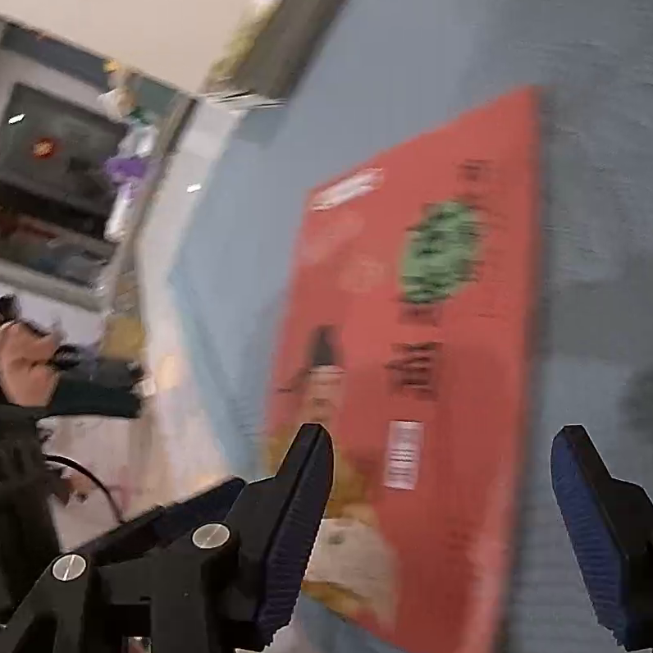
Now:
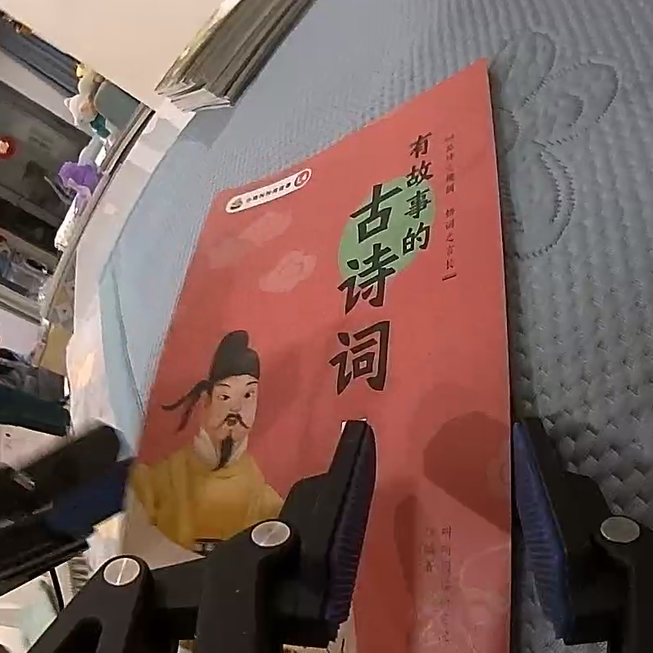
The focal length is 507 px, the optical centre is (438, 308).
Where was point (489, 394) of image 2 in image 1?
hidden
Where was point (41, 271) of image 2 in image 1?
[97, 261]
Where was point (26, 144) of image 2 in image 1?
[64, 141]
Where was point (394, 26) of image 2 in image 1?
[435, 34]
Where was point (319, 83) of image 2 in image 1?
[365, 96]
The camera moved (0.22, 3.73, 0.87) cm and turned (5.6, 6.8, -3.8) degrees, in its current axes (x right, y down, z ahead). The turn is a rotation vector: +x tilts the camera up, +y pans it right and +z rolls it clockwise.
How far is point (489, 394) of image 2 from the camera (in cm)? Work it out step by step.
Match in image 1: hidden, so can't triangulate
Estimated depth ~ 14.1 cm
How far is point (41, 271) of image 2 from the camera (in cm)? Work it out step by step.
Match in image 1: (97, 261)
Lens distortion: too large to triangulate
Estimated depth ~ 398.7 cm
